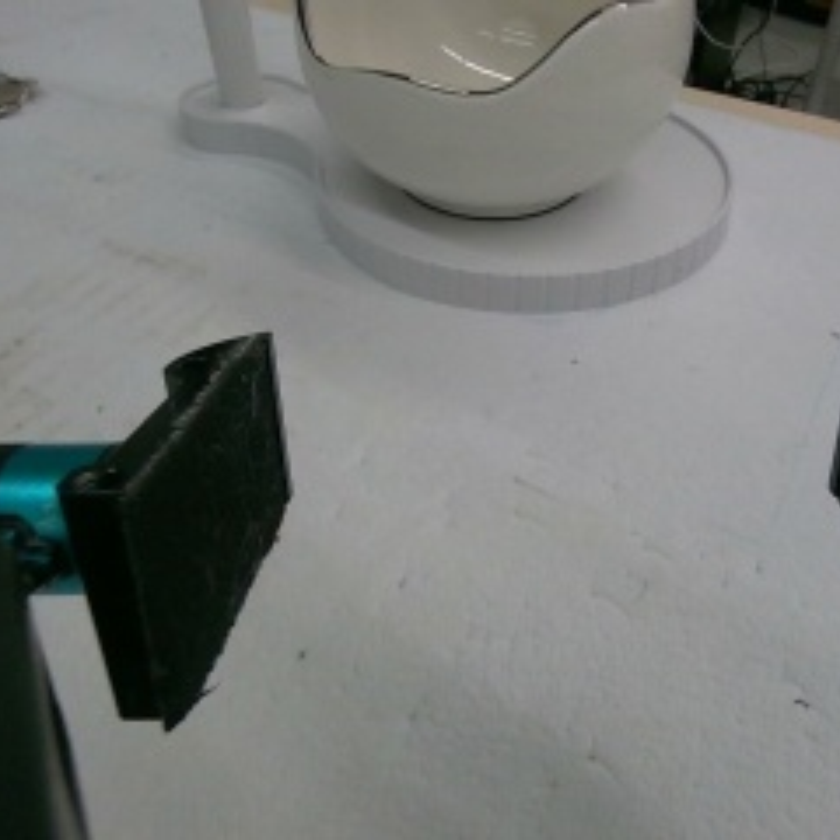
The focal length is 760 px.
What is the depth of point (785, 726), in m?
0.159
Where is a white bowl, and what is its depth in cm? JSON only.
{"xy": [491, 99], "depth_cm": 21.9}
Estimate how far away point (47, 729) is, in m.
0.050
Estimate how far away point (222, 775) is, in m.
0.151
